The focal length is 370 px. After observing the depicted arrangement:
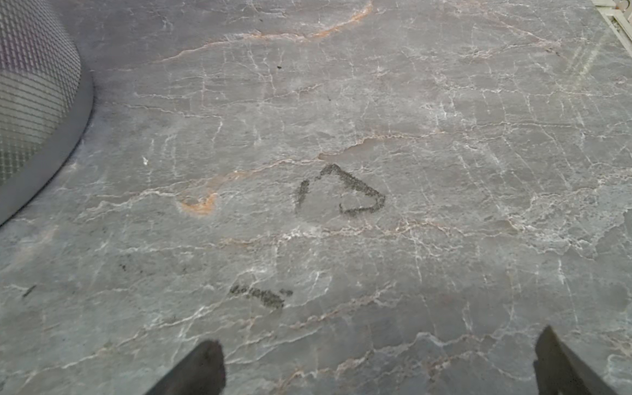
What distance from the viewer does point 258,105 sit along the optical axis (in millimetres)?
252

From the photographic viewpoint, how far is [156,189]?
0.729ft

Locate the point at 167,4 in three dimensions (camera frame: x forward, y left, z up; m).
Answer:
(0.329, 0.125, 0.158)

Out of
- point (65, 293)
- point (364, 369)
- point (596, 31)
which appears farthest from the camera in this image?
point (596, 31)

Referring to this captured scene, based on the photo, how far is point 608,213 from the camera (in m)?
0.184

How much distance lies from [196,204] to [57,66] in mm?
111

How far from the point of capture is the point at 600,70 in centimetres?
24.5

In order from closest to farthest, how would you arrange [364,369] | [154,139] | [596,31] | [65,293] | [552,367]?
[552,367] → [364,369] → [65,293] → [154,139] → [596,31]

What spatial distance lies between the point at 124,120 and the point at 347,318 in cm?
18.5

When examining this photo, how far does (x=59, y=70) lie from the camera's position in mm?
231

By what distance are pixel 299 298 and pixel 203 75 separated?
17.2 cm

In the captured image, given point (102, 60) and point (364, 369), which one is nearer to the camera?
point (364, 369)

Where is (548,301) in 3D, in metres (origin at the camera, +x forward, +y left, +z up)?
(0.165, -0.111, -0.047)

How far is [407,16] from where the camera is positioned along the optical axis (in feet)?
0.986

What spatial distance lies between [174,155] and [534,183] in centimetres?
21.4

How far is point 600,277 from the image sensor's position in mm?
167

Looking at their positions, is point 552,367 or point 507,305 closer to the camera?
point 552,367

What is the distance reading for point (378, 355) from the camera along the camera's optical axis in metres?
0.163

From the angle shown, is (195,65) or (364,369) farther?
(195,65)

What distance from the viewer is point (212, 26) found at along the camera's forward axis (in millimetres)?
307

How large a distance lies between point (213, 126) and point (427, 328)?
170mm

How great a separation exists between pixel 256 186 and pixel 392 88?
0.379 feet

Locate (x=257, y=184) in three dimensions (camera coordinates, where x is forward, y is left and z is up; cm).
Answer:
(21.8, 3.1, 0.8)
